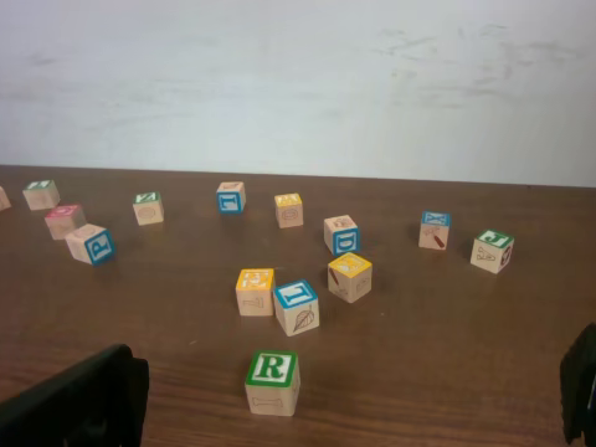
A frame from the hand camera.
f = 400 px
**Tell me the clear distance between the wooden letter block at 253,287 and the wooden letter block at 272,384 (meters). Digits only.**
0.074

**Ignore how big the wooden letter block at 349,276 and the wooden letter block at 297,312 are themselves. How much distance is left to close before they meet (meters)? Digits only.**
0.031

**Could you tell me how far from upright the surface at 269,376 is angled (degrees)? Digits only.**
87

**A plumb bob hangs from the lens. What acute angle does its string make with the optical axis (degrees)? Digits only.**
61

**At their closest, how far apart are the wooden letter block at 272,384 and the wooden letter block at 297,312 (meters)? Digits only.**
0.047

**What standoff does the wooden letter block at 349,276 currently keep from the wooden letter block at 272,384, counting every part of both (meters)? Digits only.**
0.099

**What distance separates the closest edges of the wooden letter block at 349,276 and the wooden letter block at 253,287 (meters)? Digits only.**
0.049

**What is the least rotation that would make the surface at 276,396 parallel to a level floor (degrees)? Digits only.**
89

